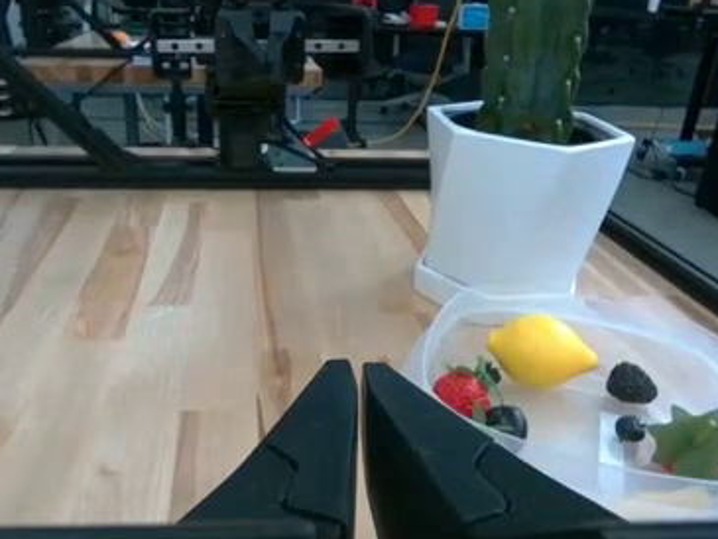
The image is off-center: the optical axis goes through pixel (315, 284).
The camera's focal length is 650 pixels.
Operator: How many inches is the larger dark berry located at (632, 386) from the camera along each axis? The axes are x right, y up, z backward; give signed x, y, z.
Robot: (7.4, -2.4, -14.7)
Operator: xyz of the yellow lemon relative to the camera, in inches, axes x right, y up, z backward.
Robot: (5.5, -1.7, -15.2)
